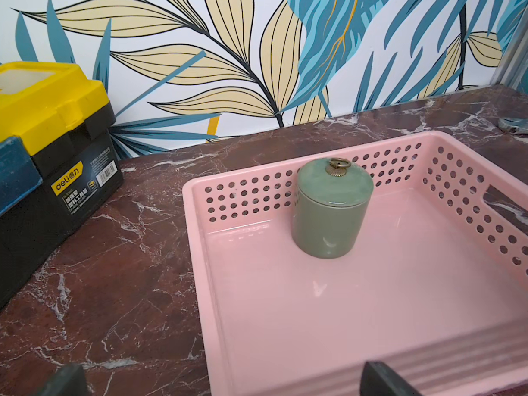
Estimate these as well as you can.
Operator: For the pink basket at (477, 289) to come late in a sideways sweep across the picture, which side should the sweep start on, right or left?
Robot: Left.
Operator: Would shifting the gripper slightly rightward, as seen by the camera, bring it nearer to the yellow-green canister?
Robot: Yes.
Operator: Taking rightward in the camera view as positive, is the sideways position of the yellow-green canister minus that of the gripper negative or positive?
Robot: Positive.
